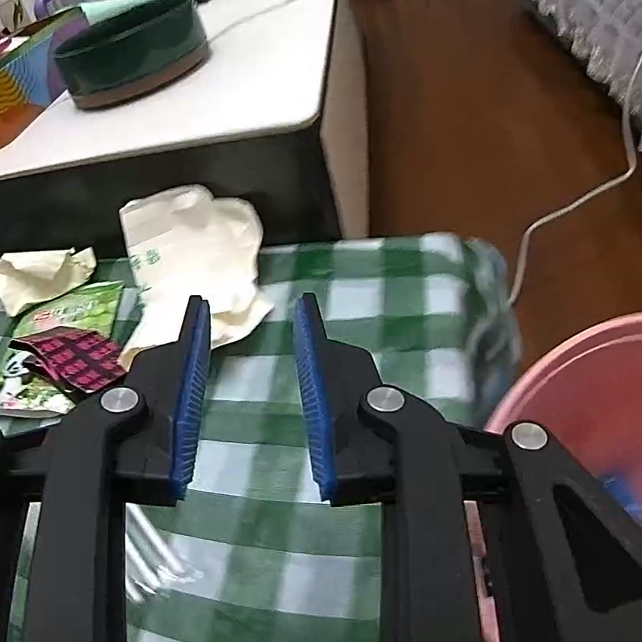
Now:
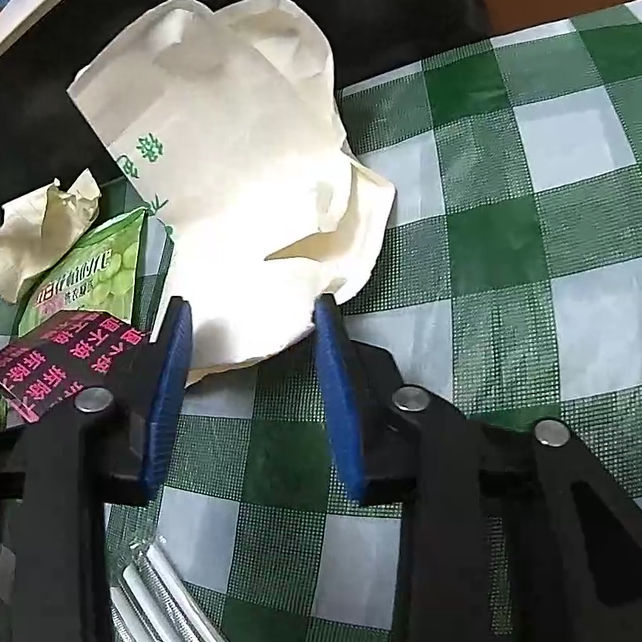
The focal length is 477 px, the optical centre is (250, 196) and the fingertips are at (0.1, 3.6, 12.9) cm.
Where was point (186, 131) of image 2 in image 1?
[175, 253]
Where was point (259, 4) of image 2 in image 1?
[235, 203]
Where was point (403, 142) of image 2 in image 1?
[277, 283]
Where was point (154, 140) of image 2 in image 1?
[156, 253]
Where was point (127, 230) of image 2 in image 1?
[110, 291]
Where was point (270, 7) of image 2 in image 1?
[240, 206]
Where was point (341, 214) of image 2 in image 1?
[236, 307]
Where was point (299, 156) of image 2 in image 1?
[230, 280]
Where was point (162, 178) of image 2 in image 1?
[152, 273]
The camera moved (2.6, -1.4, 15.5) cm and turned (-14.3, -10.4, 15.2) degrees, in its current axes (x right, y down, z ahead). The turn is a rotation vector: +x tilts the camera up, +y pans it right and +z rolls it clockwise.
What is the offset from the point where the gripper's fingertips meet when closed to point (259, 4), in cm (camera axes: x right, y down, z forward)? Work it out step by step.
Same point in image 1: (235, 203)
Lens distortion: too large to triangulate
Depth ≈ 14.5 cm
Right of the camera ≈ 0.3 cm
Down from the camera ≈ -6.2 cm
Offset = (right, down, depth) - fingertips = (0.3, -6.2, 14.5) - (0.1, 3.6, 12.9) = (0.2, -9.8, 1.6) cm
Between the fingers? no
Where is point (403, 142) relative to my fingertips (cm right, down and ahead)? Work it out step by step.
Same point in image 1: (277, 283)
Lens distortion: too large to triangulate
Depth ≈ 15.0 cm
Right of the camera ≈ 5.0 cm
Down from the camera ≈ -1.8 cm
Offset = (right, down, depth) - fingertips = (5.0, -1.8, 15.0) - (0.1, 3.6, 12.9) = (4.9, -5.4, 2.1) cm
Between the fingers? no
